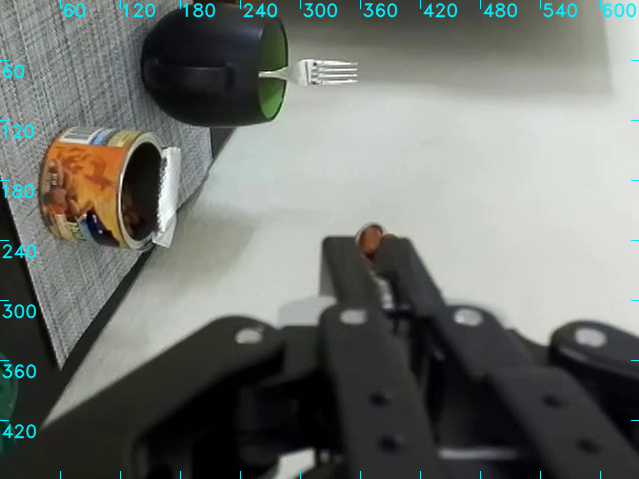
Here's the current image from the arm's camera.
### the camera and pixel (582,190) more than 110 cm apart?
no

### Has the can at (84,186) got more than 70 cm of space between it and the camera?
no

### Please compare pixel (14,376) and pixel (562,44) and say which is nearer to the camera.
pixel (14,376)

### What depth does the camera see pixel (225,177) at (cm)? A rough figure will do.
79 cm

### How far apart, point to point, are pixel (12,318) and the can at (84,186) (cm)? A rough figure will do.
10 cm

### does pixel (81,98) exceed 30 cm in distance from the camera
yes

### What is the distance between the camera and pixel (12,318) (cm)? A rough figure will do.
47 cm

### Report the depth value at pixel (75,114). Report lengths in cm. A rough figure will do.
51 cm

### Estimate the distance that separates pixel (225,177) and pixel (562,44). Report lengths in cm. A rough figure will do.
51 cm

